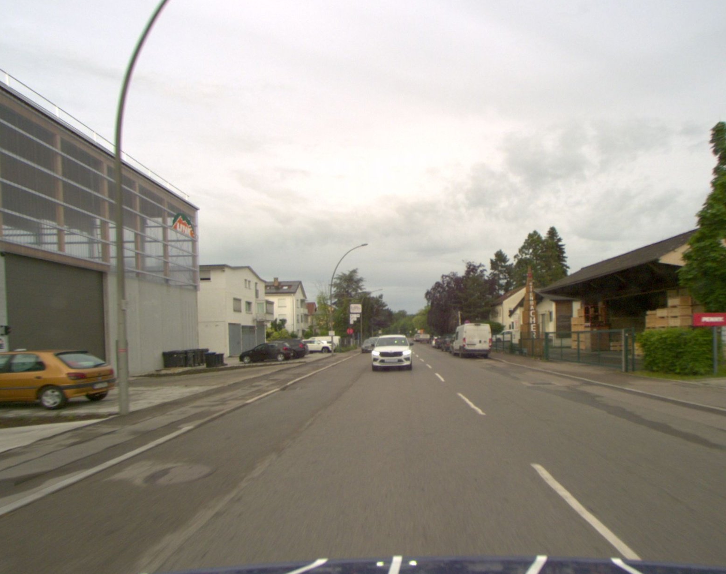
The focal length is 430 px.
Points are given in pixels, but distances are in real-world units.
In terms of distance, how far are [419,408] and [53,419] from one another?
7988mm

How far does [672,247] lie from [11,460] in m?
28.6

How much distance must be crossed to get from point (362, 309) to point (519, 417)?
170 feet

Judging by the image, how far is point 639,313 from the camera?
122 ft

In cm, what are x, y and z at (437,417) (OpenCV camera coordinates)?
(160, 276, 865)

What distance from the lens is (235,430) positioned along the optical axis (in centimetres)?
825

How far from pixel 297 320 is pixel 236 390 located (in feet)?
212

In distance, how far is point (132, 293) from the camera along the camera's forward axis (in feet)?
89.7

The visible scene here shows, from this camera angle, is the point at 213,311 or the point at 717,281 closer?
the point at 717,281

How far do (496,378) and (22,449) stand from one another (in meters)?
14.8

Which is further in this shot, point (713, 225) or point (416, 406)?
point (713, 225)

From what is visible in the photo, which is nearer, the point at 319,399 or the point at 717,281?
the point at 319,399

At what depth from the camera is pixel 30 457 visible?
6.60 meters

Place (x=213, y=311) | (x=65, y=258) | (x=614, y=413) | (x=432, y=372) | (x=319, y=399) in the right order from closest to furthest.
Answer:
(x=614, y=413) < (x=319, y=399) < (x=432, y=372) < (x=65, y=258) < (x=213, y=311)

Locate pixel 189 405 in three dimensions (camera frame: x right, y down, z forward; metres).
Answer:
(-4.43, 3.12, 11.16)

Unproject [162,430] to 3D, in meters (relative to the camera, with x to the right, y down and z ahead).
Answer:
(-3.81, 2.79, 8.27)

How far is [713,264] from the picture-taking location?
13284 millimetres

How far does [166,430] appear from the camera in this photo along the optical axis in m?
8.38

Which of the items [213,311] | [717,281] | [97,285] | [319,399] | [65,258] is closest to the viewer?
[319,399]

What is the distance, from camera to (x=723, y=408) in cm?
885

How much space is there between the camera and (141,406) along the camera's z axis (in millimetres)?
11153

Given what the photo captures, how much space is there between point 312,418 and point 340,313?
207 ft

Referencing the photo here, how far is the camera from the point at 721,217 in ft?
43.2
